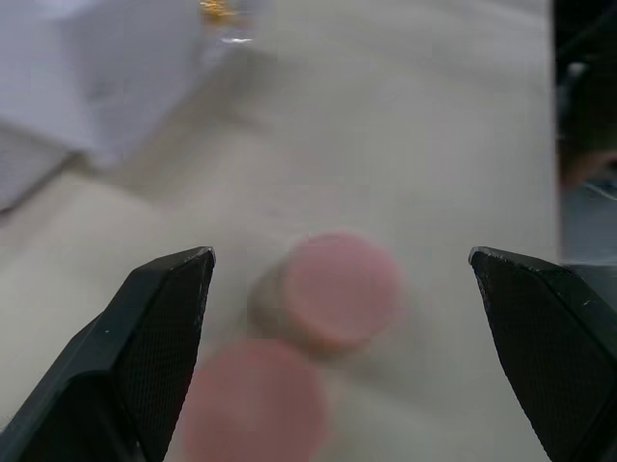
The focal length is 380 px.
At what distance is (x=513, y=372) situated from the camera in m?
0.08

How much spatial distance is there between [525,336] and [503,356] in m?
0.01

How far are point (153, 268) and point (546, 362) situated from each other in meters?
0.08

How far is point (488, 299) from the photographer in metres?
0.09

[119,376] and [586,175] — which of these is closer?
[119,376]

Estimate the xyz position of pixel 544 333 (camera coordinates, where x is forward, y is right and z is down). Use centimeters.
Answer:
(7.1, 4.5, 2.0)

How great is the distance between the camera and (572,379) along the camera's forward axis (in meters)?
0.06

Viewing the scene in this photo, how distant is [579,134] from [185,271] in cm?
113.8

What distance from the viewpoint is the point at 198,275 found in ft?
0.29

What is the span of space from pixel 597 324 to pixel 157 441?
0.08 meters

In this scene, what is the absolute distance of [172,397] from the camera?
0.235ft

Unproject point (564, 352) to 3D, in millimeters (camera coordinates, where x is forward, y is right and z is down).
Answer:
(65, 45, 22)

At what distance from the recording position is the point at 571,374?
0.210 ft

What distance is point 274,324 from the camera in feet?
0.59

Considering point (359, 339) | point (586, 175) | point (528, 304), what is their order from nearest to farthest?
1. point (528, 304)
2. point (359, 339)
3. point (586, 175)

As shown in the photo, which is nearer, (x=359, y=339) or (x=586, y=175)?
(x=359, y=339)

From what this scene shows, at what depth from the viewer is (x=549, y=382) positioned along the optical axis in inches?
2.73

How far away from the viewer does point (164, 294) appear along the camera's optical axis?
70 mm

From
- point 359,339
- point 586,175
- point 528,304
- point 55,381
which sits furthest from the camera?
point 586,175

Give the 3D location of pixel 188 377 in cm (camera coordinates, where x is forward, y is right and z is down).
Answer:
(8.0, -2.6, 3.2)

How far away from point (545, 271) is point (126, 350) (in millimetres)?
78

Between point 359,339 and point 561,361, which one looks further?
point 359,339

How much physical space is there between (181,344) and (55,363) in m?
0.02
